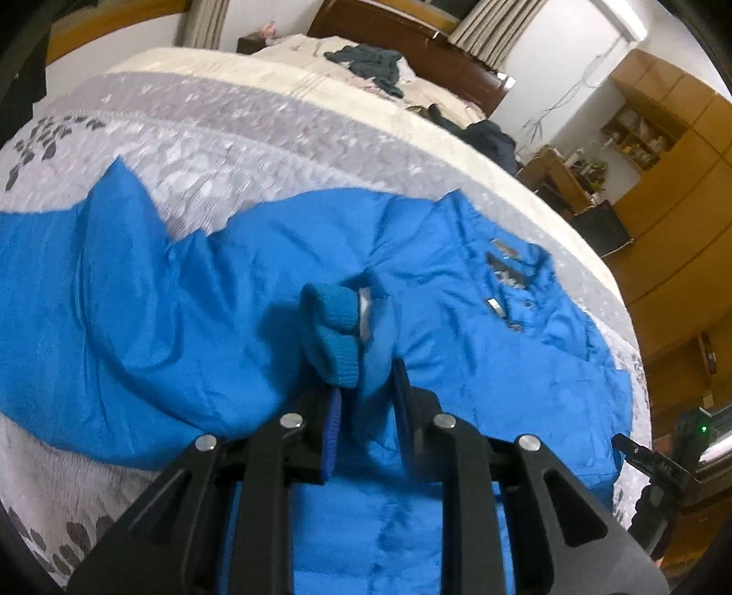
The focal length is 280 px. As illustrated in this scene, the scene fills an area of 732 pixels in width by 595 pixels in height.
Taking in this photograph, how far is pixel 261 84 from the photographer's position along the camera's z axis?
0.30 meters

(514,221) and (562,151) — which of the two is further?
(562,151)

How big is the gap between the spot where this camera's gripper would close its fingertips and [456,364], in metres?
0.09

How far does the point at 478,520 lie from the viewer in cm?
4.1

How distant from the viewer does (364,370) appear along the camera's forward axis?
0.10m

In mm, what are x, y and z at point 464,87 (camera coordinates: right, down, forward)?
(816, -1820, 1781)

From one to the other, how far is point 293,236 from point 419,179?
0.663 feet

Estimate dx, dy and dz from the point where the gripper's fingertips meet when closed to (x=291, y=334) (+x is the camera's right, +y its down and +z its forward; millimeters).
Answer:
(-37, -18, 3)

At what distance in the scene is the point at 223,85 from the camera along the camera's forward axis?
26.0 centimetres

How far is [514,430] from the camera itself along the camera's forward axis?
18.1 cm

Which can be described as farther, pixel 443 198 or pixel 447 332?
pixel 443 198

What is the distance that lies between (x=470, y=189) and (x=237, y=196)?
1.014 ft

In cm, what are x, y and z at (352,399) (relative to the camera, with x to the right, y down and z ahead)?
(-0.6, 3.8, 10.3)

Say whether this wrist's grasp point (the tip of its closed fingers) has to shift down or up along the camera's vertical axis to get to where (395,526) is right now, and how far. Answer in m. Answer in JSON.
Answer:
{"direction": "down", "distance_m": 0.084}

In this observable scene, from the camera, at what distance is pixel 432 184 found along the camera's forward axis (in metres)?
0.31

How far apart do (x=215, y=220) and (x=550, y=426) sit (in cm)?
32.4

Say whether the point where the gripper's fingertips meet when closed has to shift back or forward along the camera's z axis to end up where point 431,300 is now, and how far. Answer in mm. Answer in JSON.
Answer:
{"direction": "forward", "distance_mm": 75}

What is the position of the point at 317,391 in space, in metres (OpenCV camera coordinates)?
(-0.018, 0.032, 0.094)

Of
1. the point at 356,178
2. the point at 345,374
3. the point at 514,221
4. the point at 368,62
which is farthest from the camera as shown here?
the point at 368,62

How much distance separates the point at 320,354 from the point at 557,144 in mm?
3133

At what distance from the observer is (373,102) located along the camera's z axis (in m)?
0.41

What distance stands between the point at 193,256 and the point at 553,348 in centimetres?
32.4

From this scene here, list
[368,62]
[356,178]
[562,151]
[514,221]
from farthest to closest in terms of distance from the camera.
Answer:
[562,151] → [368,62] → [514,221] → [356,178]

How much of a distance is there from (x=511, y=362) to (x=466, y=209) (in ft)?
0.52

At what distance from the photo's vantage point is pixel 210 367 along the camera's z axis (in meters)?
0.10

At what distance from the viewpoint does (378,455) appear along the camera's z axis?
4.52 inches

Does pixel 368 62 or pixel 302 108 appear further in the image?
pixel 368 62
